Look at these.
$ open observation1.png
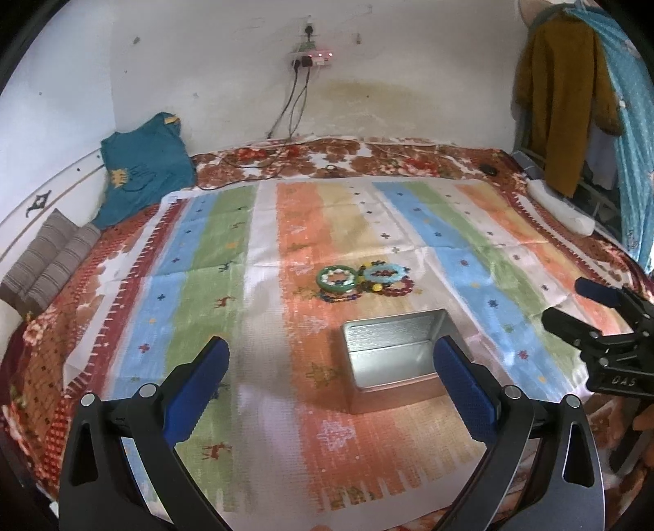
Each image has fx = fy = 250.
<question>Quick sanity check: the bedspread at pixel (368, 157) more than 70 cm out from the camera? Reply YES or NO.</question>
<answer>YES</answer>
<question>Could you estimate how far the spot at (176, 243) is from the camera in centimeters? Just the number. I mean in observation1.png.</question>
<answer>51</answer>
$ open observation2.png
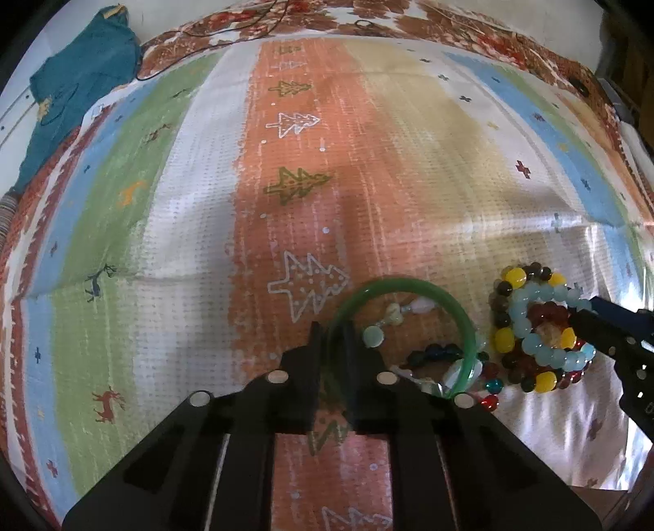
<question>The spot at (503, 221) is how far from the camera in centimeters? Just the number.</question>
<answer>14</answer>
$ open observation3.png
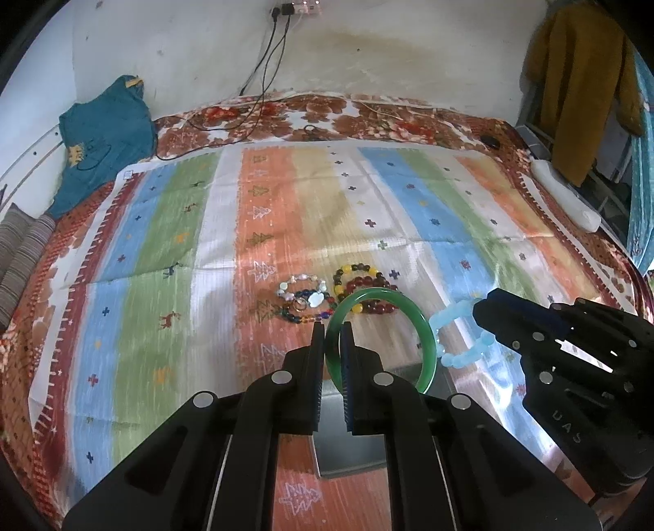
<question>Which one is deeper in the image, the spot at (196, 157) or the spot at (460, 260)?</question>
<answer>spot at (196, 157)</answer>
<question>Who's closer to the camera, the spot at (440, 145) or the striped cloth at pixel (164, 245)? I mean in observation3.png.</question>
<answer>striped cloth at pixel (164, 245)</answer>
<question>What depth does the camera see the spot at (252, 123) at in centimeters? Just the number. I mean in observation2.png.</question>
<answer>18</answer>
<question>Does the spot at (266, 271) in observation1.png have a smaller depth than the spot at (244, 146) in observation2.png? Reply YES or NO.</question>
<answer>NO</answer>
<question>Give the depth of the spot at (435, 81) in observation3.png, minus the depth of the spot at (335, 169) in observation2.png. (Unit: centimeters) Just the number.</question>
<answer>62</answer>
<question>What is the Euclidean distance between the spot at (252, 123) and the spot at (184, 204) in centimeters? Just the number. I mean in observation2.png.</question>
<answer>9</answer>
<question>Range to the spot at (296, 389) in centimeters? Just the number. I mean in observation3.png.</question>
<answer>7</answer>
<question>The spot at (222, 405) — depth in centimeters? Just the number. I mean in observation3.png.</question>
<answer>6</answer>
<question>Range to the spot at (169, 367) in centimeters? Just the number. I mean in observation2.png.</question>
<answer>10</answer>
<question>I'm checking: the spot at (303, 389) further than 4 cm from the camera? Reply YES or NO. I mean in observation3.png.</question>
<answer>YES</answer>
